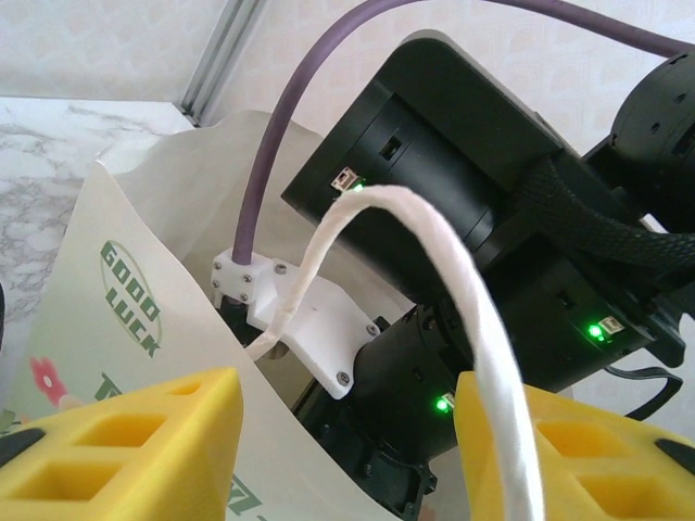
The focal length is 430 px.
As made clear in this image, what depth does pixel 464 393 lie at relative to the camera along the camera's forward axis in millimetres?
89

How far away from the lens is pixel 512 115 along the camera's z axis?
109mm

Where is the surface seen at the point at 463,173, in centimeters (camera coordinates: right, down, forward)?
(3.3, -2.4, 11.9)

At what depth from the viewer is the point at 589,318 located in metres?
0.123

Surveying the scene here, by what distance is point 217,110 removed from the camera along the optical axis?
2.384 ft

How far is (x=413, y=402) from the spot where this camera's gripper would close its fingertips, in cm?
7.0

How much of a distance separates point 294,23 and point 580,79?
1.298ft

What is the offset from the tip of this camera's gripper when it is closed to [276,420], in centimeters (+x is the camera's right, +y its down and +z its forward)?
(-2.2, 2.0, 3.5)

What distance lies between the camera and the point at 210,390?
0.258 ft

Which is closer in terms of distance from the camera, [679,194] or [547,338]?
[679,194]

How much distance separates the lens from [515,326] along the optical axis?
13.3cm

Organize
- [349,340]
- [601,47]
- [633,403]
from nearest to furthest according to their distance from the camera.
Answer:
1. [349,340]
2. [601,47]
3. [633,403]

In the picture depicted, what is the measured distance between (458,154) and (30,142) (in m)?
0.504

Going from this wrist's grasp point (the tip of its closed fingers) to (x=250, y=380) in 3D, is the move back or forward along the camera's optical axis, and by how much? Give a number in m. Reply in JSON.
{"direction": "forward", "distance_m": 0.034}

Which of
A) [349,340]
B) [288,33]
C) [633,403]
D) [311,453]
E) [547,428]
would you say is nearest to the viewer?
[547,428]

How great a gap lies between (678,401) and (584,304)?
1.806 ft

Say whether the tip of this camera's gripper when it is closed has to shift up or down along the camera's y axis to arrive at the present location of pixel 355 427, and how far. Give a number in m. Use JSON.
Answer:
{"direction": "down", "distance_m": 0.037}

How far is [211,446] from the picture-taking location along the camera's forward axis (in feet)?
0.251

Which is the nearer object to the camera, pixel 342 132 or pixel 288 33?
pixel 342 132

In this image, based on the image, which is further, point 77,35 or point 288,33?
point 288,33

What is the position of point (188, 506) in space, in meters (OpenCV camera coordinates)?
(-0.025, 0.039, 0.067)

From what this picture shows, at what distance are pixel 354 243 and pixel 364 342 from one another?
7.5 cm

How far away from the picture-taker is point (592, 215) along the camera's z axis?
10.5 centimetres

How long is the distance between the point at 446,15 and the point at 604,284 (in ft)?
1.678

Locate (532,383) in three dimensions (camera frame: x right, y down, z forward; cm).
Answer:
(6.0, 4.0, 13.7)

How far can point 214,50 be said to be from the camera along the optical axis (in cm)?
66.2

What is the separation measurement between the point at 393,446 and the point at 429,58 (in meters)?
0.139
